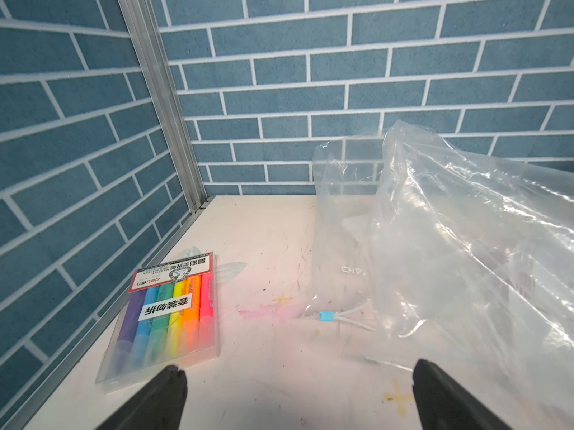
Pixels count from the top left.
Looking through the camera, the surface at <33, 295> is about 0.269 m away.
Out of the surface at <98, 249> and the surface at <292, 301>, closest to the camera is the surface at <292, 301>.
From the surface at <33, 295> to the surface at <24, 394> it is 0.095 m.
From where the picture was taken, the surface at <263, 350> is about 0.214 m away.
